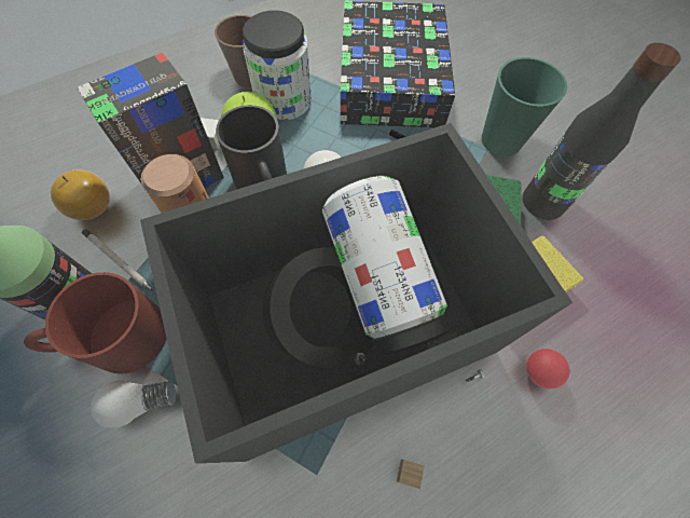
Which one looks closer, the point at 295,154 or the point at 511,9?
the point at 295,154

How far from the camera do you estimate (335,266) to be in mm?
388

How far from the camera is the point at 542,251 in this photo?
0.497 metres

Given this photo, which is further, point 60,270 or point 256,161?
point 256,161

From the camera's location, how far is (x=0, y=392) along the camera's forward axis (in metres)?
0.449

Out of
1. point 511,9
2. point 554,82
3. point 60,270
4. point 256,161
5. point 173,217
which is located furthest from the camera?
point 511,9

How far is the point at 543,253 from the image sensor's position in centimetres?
49.7

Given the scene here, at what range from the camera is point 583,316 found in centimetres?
49.9

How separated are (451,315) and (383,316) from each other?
0.194 meters

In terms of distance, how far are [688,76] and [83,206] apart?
938 millimetres

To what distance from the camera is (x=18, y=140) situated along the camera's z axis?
1.969 feet

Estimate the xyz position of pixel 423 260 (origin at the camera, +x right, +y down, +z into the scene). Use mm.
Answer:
(64, 1, 338)

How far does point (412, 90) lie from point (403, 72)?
35 millimetres

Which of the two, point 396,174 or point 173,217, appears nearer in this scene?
point 173,217

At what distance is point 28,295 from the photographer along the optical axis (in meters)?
0.396

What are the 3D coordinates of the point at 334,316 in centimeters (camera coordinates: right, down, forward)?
(-1.2, 6.8, 49.0)

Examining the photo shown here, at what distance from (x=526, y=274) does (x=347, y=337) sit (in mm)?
173

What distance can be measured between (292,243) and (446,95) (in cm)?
30.5

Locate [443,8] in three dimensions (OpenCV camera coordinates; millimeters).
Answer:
(155, -394, 649)

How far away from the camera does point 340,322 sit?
0.487 metres

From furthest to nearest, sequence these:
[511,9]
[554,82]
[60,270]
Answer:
[511,9] → [554,82] → [60,270]

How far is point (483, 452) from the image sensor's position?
432 millimetres

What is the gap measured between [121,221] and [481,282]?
1.504ft
